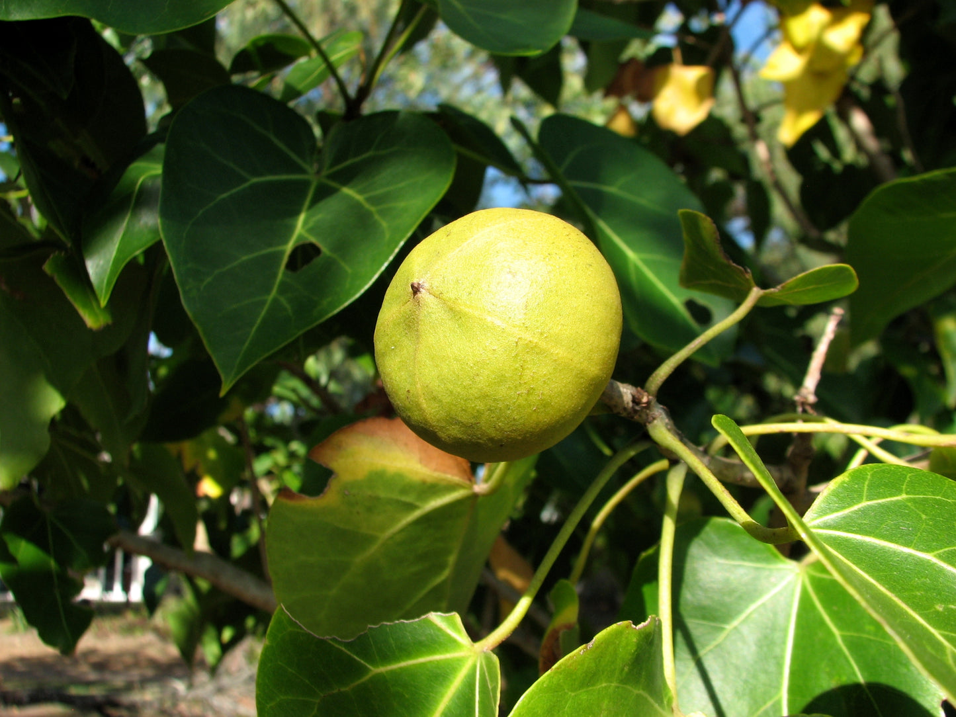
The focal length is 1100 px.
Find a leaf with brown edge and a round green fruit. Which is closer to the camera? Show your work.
Leaf with brown edge: at (384, 530), depth ≈ 16.9 cm
Round green fruit: at (499, 335), depth ≈ 13.0 cm
Comparison: 13.0 < 16.9
Closer: round green fruit
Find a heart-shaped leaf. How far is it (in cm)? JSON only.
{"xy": [286, 215], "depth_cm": 16.8}
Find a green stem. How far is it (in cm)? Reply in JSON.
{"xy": [558, 548], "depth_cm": 15.1}
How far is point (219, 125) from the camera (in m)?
0.17
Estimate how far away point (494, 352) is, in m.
0.13
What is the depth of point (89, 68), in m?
0.19
